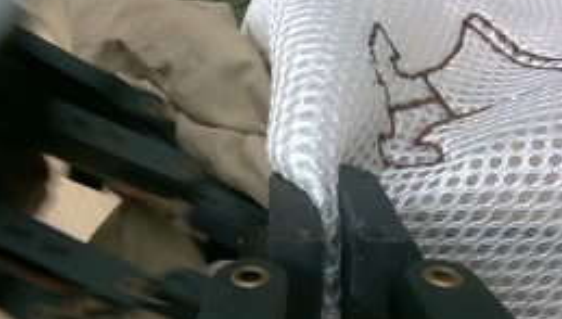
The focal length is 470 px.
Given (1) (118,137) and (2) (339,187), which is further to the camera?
(1) (118,137)

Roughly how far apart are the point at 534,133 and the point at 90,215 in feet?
0.81

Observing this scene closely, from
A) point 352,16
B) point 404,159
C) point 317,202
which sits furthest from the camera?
point 352,16

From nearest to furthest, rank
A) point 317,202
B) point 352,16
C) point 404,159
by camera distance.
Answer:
1. point 317,202
2. point 404,159
3. point 352,16

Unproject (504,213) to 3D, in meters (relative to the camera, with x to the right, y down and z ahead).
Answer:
(0.048, 0.012, 0.101)

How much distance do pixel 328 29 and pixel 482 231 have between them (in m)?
0.07

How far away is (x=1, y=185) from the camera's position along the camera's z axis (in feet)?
0.41

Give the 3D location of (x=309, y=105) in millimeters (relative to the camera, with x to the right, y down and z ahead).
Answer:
(6, -12, 105)

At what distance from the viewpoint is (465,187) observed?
0.10 m

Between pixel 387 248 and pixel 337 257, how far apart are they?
0.67 inches

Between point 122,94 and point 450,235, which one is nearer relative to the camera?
point 450,235

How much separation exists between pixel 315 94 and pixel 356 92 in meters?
0.01

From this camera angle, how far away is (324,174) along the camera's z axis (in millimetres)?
96

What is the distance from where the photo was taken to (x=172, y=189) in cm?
14.5

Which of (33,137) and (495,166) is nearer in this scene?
(495,166)

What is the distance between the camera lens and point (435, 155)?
0.11m

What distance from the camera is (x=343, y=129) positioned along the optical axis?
0.10 metres

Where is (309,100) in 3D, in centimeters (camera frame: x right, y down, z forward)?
(0.6, -1.3, 10.6)

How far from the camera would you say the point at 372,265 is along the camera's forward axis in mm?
76

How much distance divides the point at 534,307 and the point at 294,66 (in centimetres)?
8.3

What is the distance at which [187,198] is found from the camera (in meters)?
0.14

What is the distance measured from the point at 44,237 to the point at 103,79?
5.3 cm

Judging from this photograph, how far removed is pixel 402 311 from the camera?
7.0 centimetres
